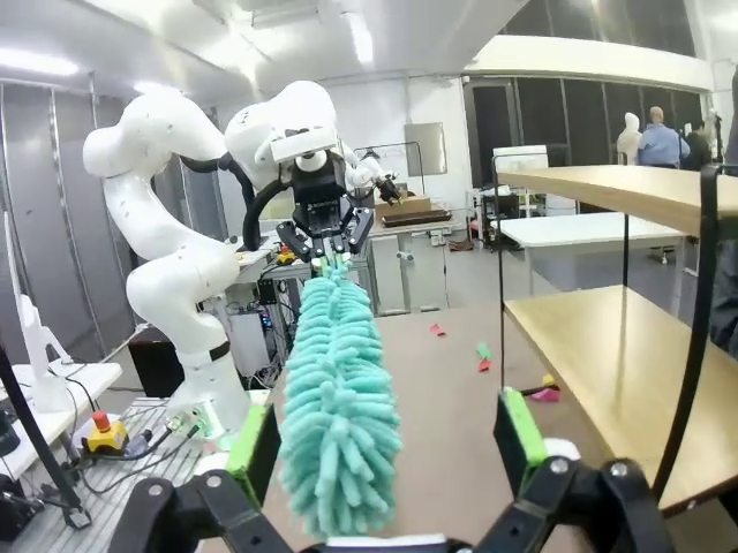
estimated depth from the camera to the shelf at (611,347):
38.9 cm.
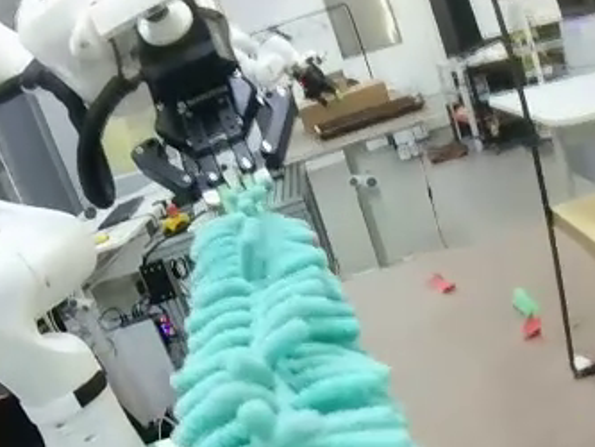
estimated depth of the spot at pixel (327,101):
239.9 cm.
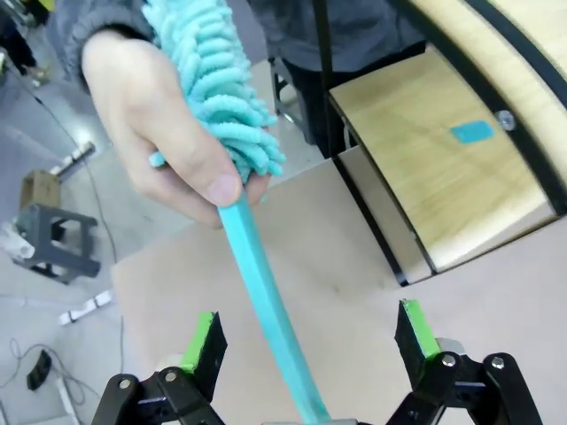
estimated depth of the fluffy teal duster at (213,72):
14.2 cm.
